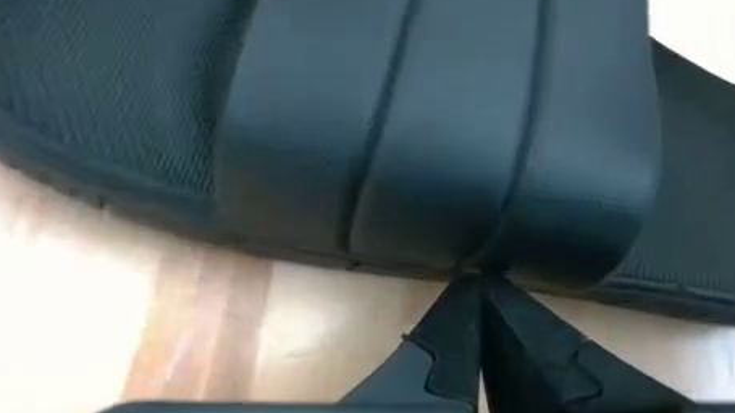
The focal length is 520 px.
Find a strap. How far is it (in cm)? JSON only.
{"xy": [440, 128], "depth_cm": 9.1}
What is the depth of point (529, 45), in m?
0.100
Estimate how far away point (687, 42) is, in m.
0.216
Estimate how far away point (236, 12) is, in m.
0.114
